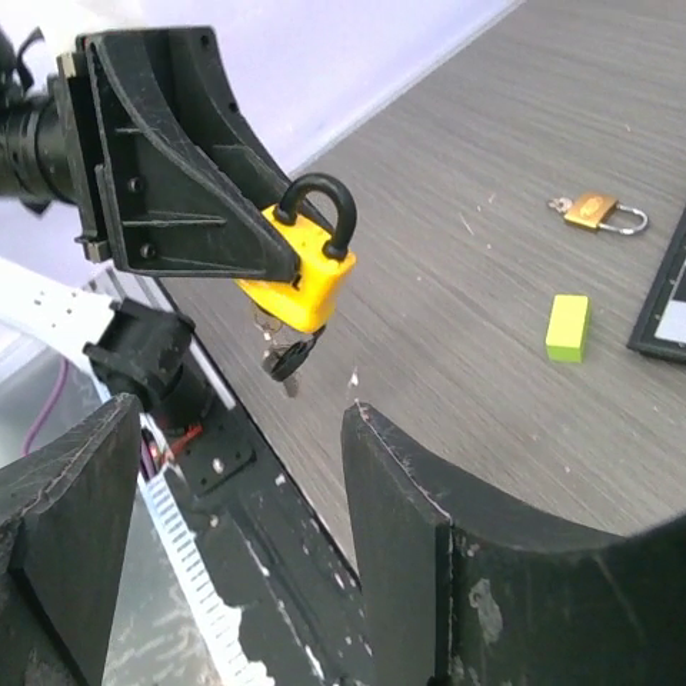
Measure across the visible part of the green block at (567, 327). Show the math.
Physical size: about 5.7 cm
Opposite edges: (561, 362), (573, 295)
Size in pixels = sqrt((573 - 561)^2 + (362 - 295)^2) = 68 px
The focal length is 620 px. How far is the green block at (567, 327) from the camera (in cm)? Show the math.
Depth = focal length * physical size / size in pixels = 620 * 5.7 / 68 = 52.0 cm
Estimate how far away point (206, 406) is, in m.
0.62
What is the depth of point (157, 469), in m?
0.62
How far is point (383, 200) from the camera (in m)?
0.70
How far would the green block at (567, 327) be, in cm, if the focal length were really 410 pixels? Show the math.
Depth = focal length * physical size / size in pixels = 410 * 5.7 / 68 = 34.4 cm
